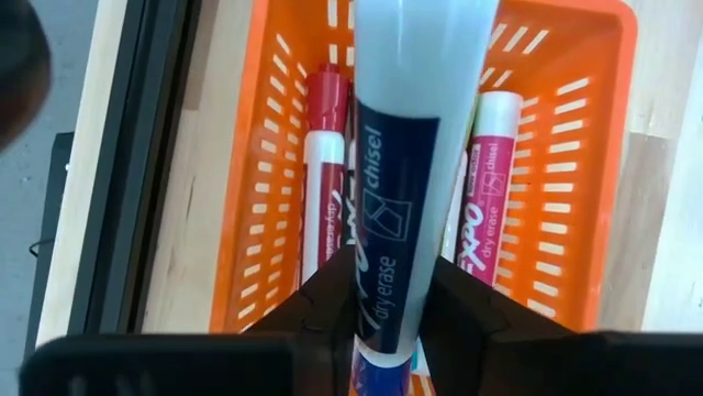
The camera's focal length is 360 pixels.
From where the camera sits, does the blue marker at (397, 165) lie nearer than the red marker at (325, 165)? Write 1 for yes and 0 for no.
1
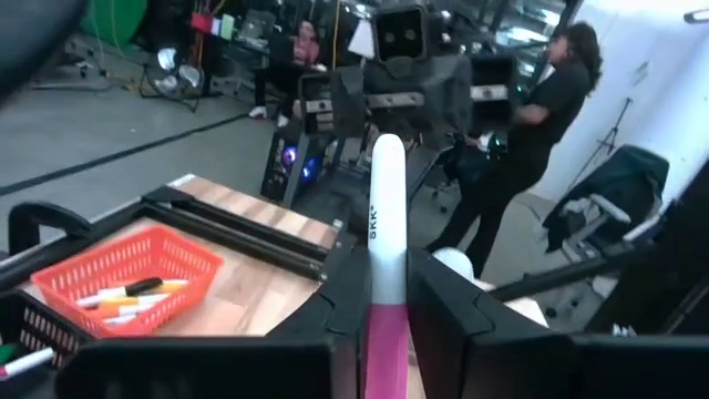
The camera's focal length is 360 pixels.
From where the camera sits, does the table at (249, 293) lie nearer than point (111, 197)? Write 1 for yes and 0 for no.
1
